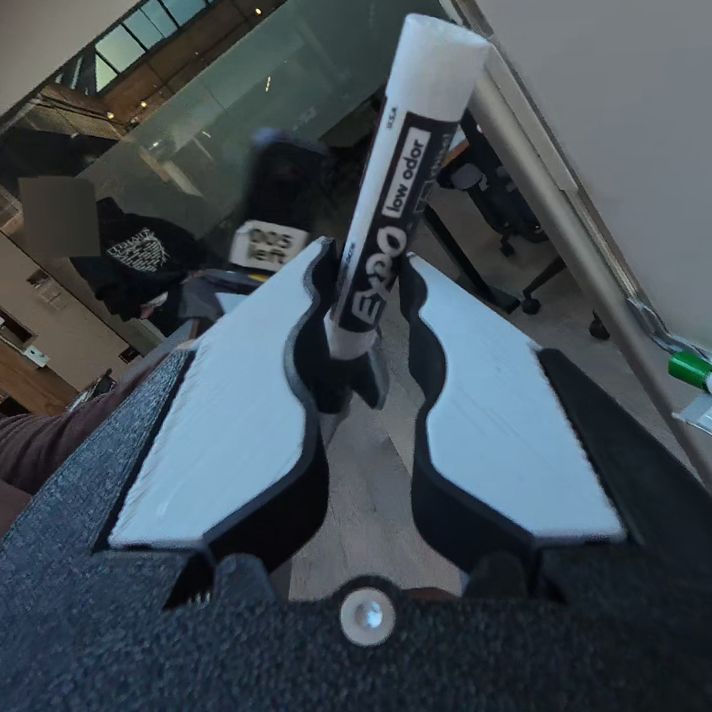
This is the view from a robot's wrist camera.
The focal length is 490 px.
distance from camera to the black dry-erase marker at pixel (413, 186)?
(A) 11.1 cm (B) 6.8 cm
(A) 11.1 cm
please estimate depth for the point at (327, 57)
(A) 207.0 cm (B) 1128.5 cm (C) 364.3 cm (D) 641.2 cm
(C) 364.3 cm
Between the point at (329, 638) and the point at (622, 161), what's closest to the camera?
(A) the point at (329, 638) (B) the point at (622, 161)
(A) the point at (329, 638)
